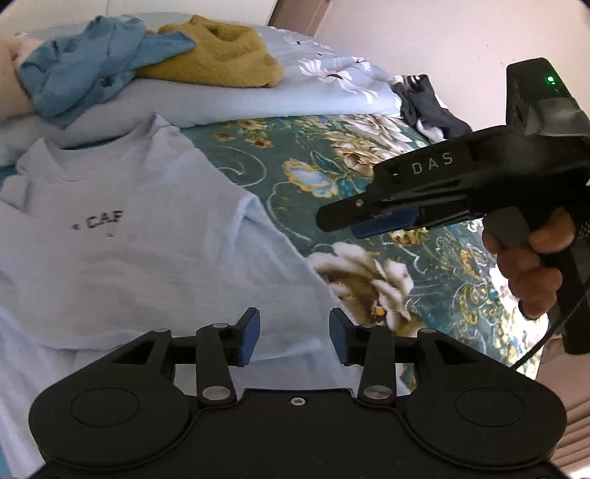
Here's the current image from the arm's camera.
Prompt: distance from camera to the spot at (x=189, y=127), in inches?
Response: 14.2

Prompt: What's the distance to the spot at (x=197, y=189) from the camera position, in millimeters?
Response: 265

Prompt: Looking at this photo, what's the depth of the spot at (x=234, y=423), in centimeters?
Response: 4.9

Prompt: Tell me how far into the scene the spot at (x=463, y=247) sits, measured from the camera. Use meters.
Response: 0.413

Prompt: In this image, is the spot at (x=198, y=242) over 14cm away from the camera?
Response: Yes

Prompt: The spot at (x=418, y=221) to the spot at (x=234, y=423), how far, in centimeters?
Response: 19.5

